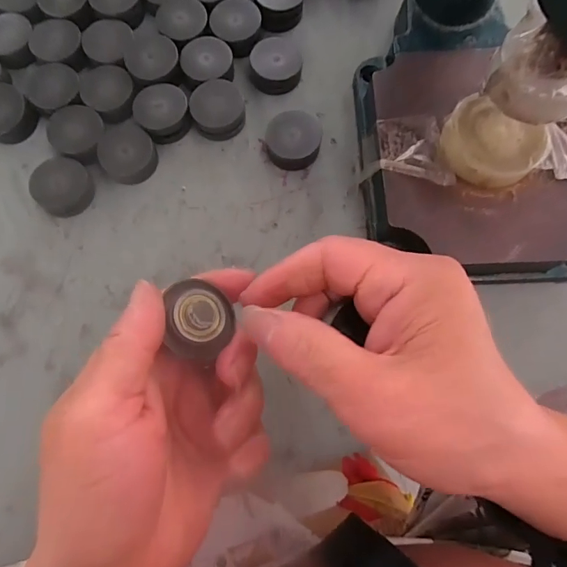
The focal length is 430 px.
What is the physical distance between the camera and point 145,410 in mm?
152

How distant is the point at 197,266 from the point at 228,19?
0.162m

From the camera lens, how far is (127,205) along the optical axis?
0.254 m

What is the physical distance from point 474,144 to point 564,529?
165mm

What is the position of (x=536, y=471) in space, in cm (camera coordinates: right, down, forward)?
(8.0, 6.0, 14.1)

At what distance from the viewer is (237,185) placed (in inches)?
10.22

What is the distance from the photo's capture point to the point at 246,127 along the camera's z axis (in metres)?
0.267

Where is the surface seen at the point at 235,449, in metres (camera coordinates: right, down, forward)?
(-0.018, 0.062, 0.160)

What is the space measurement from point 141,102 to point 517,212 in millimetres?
223

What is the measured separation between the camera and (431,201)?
8.91 inches

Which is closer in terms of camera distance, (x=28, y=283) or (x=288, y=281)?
(x=288, y=281)

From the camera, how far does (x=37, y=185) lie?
0.797 ft

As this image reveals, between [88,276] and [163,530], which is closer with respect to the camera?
[163,530]

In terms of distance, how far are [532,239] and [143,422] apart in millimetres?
201

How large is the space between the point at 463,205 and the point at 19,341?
0.835 ft

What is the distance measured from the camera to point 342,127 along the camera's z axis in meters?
0.268

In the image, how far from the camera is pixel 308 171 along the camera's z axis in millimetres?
261

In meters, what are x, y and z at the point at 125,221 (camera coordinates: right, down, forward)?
(-0.095, -0.037, 0.251)

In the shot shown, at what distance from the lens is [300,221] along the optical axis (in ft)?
0.830

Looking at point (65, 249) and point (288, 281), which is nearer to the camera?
point (288, 281)

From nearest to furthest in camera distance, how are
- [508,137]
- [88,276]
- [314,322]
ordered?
1. [314,322]
2. [508,137]
3. [88,276]

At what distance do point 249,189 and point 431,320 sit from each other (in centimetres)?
15.7

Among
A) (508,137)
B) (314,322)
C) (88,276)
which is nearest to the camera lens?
(314,322)
